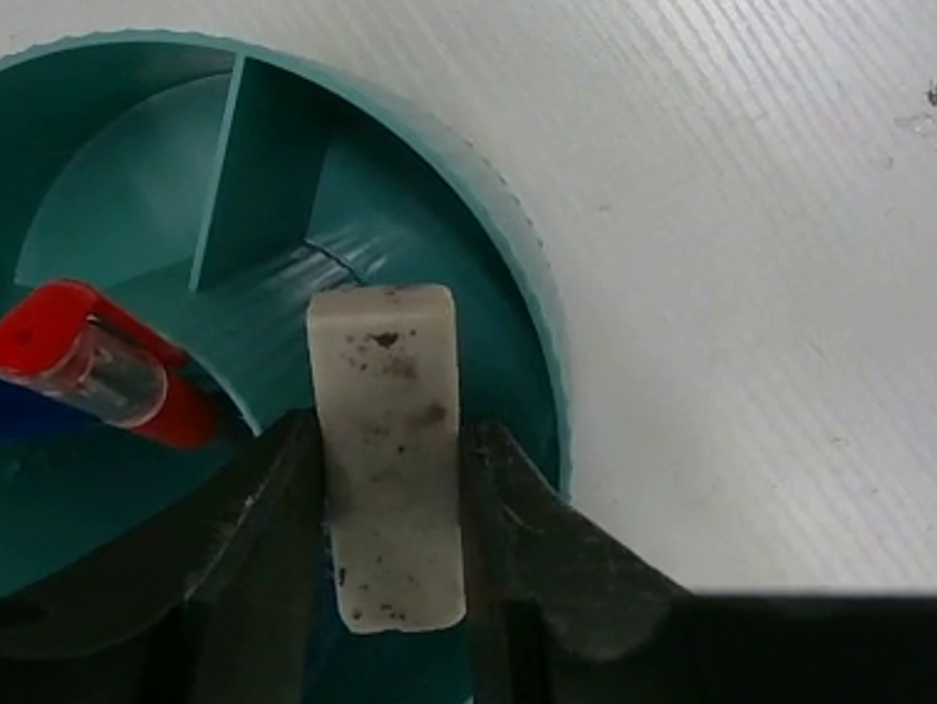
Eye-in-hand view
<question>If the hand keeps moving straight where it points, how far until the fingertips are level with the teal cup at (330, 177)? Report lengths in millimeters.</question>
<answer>90 mm</answer>
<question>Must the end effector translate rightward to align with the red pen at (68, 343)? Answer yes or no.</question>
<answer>no</answer>
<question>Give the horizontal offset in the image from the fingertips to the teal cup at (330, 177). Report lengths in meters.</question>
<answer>left 0.017 m</answer>
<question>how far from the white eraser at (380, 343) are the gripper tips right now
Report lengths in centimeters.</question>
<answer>2.1 cm</answer>
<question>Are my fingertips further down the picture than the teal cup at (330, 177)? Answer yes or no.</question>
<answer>yes</answer>
